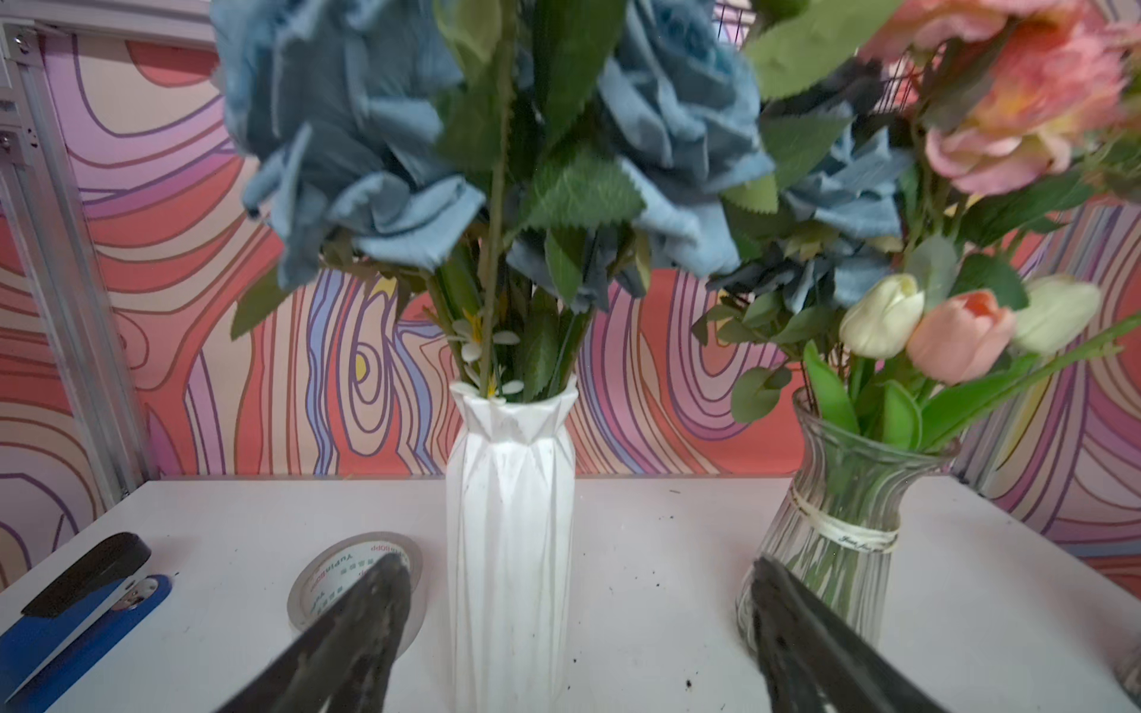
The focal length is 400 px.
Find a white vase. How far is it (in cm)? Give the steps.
Location: (513, 454)
Opposite edges: (448, 542), (570, 546)
Apparent span = √((570 − 448)² + (546 − 542)²) = 122 px
Physical span ≈ 6.6 cm
Depth = focal length × physical span ÷ apparent span = 400 × 6.6 ÷ 122 = 21.6 cm
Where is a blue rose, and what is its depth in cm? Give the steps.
Location: (334, 70)
Opposite edges: (239, 146), (438, 118)
Apparent span = √((438 − 239)² + (146 − 118)²) = 201 px
Physical span ≈ 4.9 cm
Depth = focal length × physical span ÷ apparent span = 400 × 4.9 ÷ 201 = 9.8 cm
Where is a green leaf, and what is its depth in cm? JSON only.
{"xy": [988, 273], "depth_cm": 19.6}
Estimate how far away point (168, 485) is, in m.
0.466
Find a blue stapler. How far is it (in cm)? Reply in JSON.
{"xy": [101, 598], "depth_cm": 30.2}
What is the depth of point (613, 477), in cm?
56.5
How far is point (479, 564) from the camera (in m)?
0.205
